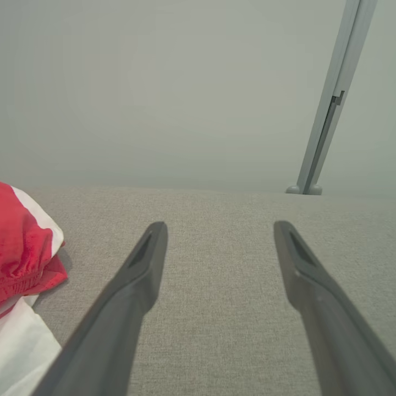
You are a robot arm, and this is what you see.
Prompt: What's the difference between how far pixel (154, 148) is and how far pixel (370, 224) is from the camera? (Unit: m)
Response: 0.346 m.

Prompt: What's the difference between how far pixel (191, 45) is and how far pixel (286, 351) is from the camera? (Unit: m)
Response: 0.395 m.

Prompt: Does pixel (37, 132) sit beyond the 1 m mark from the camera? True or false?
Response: False.

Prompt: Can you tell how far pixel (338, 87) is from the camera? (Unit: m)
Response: 0.650 m.

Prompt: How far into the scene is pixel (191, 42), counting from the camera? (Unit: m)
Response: 0.601 m.

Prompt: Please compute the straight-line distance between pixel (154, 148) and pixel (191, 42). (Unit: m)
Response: 0.262 m.

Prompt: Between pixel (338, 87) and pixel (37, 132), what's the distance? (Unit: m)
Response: 0.752 m.

